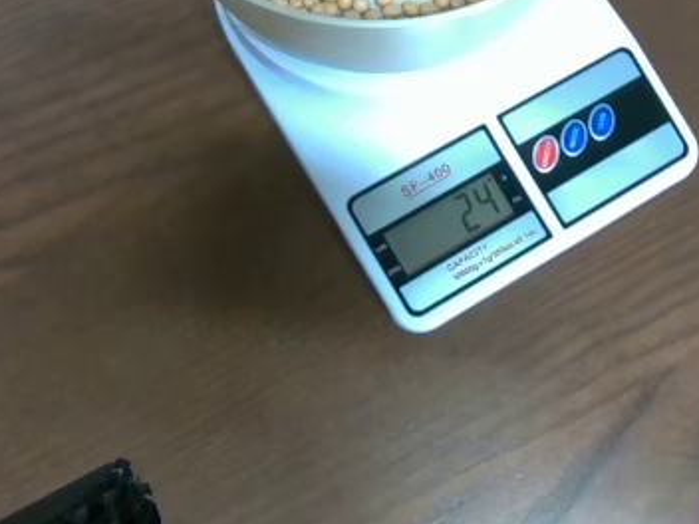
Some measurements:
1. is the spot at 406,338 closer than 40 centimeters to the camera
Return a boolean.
true
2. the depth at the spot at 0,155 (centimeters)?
30 centimeters
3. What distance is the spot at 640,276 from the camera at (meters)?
0.26 meters
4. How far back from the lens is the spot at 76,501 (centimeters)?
9 centimeters
